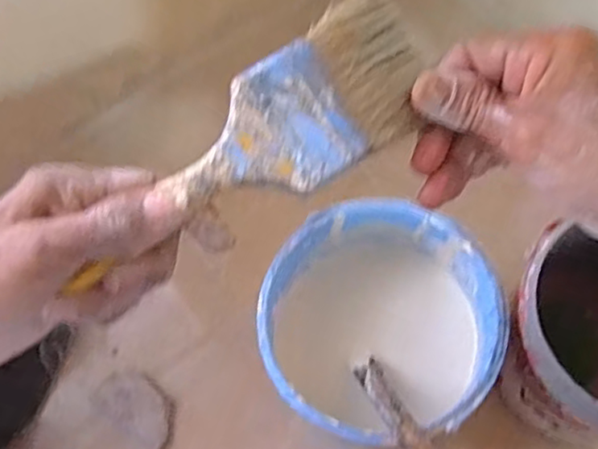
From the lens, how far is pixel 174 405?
63.1cm

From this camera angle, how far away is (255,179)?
0.928ft

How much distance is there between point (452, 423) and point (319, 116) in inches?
10.09

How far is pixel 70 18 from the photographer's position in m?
0.643

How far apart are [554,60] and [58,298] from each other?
9.23 inches

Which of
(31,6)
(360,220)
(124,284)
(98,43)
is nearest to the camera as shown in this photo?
(124,284)

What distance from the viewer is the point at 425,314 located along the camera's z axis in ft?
1.764

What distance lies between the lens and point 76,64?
27.22 inches

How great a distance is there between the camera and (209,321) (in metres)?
0.654

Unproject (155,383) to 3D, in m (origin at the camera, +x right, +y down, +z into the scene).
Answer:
(-0.143, 0.159, 0.635)

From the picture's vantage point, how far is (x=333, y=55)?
0.929 ft

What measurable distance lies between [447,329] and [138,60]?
46.6 cm

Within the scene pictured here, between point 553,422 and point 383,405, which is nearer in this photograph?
point 383,405

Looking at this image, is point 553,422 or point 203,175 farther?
point 553,422

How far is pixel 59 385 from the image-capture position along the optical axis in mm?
647

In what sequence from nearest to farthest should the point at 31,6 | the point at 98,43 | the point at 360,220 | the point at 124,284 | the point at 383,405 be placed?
the point at 124,284, the point at 383,405, the point at 360,220, the point at 31,6, the point at 98,43

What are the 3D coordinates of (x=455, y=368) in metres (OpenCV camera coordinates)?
(0.133, 0.122, 0.525)

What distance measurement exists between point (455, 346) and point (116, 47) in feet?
1.582

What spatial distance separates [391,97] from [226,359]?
1.378 feet

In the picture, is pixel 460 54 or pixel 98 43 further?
pixel 98 43

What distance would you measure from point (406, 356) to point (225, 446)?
8.21 inches

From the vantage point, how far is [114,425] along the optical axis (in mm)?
630

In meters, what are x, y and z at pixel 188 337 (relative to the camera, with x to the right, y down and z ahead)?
(-0.113, 0.117, 0.653)
